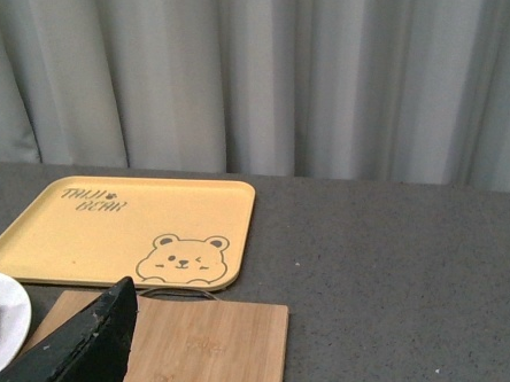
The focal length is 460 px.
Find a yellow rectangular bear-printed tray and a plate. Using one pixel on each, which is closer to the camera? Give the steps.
Yellow rectangular bear-printed tray: at (91, 232), depth: about 60.1 cm
Plate: at (7, 310), depth: about 45.2 cm
Compare the depths: 45.2 < 60.1
Closer: plate
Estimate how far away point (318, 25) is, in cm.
65.1
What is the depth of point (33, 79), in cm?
69.7
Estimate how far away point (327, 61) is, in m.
0.67
